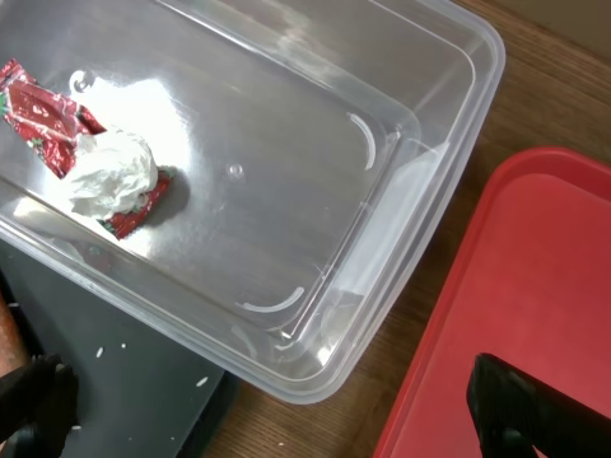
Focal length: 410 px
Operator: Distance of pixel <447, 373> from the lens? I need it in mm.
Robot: 268 mm.
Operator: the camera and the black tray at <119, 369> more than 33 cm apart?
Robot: No.
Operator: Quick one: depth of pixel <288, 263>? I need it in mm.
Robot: 264 mm.
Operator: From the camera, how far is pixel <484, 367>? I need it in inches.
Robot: 3.6 in.
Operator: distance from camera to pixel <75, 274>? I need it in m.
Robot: 0.154 m.
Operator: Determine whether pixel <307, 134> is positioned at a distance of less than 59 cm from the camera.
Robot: Yes.
